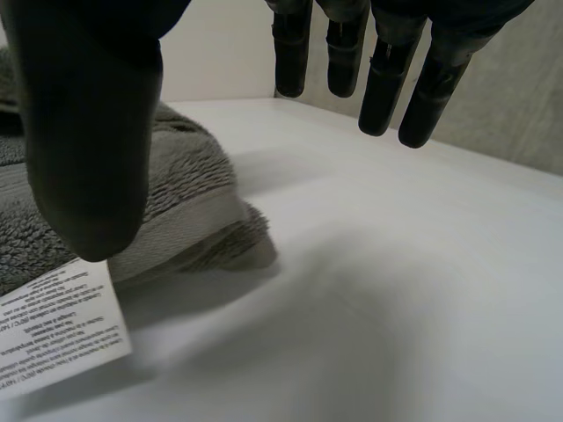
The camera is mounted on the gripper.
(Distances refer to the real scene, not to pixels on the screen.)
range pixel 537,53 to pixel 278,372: 63.0 cm
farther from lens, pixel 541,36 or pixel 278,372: pixel 541,36
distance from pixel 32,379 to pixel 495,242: 34.0 cm
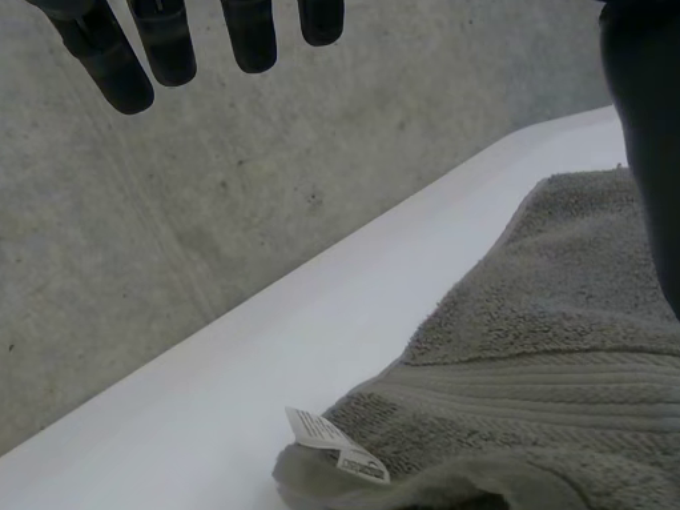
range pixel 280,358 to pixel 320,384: 8.7 cm
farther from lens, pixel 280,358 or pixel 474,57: pixel 474,57
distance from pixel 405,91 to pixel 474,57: 17.2 cm
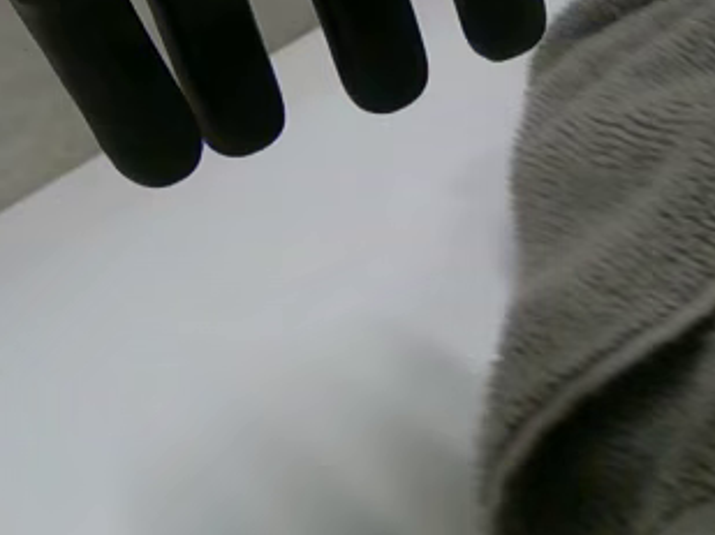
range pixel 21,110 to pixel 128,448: 39.4 cm
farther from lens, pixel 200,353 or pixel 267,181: pixel 267,181
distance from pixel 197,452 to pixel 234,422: 1.5 cm
